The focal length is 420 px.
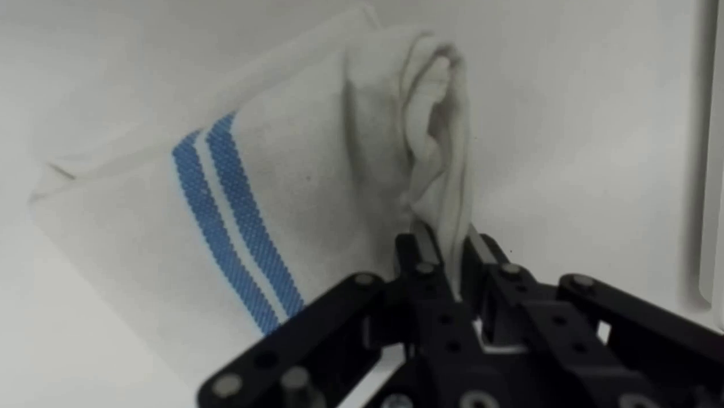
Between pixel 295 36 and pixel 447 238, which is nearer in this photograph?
pixel 447 238

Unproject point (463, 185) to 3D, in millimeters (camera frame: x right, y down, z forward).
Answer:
(40, -7, 164)

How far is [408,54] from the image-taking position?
151 mm

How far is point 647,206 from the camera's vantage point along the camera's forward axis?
0.882 feet

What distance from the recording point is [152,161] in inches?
6.50

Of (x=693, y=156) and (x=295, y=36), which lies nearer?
(x=295, y=36)

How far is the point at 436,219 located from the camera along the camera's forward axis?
0.528ft

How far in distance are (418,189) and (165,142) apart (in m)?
0.105

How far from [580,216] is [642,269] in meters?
0.077

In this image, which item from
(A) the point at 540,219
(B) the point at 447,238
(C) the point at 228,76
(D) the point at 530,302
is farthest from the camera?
(A) the point at 540,219

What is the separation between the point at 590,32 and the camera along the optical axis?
0.218 metres

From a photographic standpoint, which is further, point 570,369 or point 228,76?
point 228,76

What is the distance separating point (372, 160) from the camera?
164 mm

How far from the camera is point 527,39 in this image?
8.27 inches

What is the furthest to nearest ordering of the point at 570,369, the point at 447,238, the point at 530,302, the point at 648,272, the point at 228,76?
the point at 648,272
the point at 228,76
the point at 447,238
the point at 530,302
the point at 570,369

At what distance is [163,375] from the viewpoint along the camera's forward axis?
0.735ft

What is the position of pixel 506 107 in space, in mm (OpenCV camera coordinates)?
(76, -51, 219)

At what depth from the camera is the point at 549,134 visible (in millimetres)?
232

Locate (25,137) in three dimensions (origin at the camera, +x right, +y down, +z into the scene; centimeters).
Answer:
(-13.4, -2.7, 16.8)

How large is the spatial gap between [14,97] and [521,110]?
226mm

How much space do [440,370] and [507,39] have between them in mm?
179

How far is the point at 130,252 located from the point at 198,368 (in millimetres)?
68

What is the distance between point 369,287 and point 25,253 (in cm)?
16.3
